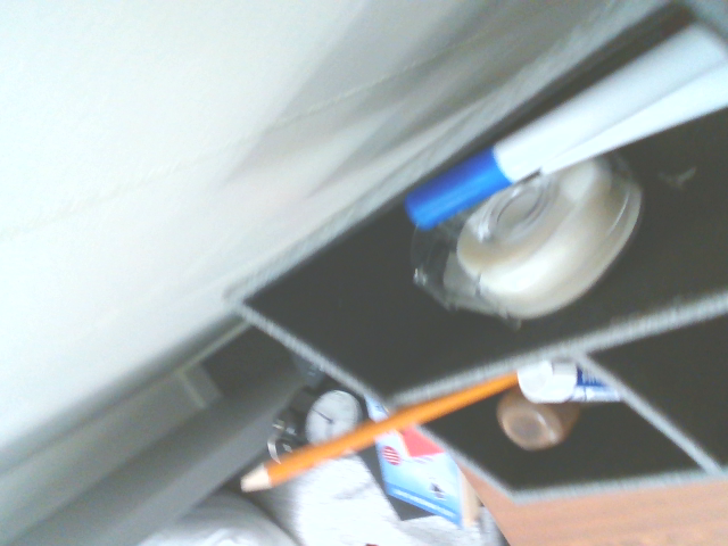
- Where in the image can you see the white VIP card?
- The camera can't see the white VIP card from here.
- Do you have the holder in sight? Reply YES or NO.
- YES.
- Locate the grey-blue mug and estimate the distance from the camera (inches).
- The camera can't see the grey-blue mug from here.
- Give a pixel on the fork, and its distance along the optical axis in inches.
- No fork in view, so I can't say.
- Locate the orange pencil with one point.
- (375, 430)
